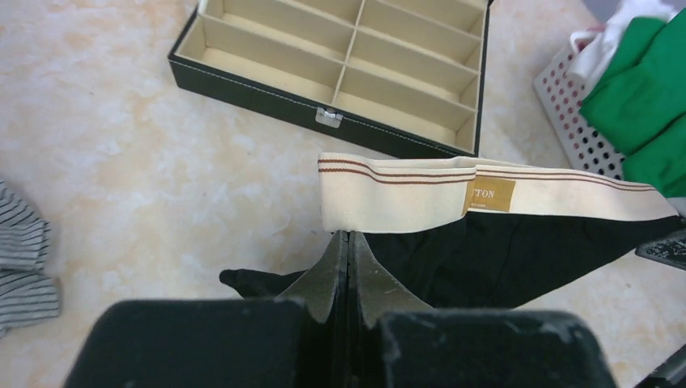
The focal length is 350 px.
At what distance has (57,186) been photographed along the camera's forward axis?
321mm

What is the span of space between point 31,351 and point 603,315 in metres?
0.565

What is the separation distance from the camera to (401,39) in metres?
0.475

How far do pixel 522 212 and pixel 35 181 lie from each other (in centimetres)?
42.0

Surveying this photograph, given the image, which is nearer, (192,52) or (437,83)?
(192,52)

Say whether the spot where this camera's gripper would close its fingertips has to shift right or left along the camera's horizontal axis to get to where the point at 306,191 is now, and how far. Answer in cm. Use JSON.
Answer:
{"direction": "left", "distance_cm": 4.6}

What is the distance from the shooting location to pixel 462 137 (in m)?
0.422

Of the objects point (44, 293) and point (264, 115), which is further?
point (264, 115)

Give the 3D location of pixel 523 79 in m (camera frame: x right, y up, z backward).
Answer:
(0.259, 0.170, -0.514)

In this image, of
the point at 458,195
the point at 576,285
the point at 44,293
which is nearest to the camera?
the point at 458,195

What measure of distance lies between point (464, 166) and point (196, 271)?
0.253m

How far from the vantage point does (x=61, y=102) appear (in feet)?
1.148

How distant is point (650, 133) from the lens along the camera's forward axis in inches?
14.30

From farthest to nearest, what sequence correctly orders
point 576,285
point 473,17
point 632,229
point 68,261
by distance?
1. point 473,17
2. point 576,285
3. point 68,261
4. point 632,229

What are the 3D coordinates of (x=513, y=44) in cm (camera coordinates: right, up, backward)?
(25.4, 23.1, -53.6)

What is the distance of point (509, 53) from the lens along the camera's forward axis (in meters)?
0.527

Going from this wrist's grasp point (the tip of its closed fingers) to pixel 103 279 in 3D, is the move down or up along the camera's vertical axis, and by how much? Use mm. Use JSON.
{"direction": "down", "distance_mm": 56}

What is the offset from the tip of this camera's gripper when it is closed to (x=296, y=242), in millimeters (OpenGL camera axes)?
(-53, -29, -205)

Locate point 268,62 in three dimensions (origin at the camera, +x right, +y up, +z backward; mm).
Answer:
(-95, 156, -414)

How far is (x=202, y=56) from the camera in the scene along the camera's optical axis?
40.2cm

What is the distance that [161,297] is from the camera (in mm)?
309

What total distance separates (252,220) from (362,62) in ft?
0.801

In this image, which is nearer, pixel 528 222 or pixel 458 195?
pixel 458 195

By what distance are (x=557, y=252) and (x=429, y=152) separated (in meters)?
0.169

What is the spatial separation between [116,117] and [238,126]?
12.2cm

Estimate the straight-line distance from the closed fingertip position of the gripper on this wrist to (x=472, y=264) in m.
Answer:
0.160

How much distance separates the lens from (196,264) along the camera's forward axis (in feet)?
1.067
